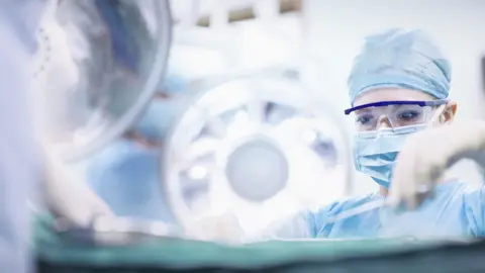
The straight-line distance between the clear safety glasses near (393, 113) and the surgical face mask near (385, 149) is 0.07 m.
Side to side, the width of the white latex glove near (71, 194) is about 0.08 m.
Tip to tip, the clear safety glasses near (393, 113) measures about 0.20 m.
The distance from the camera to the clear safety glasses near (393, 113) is 1.67 m.
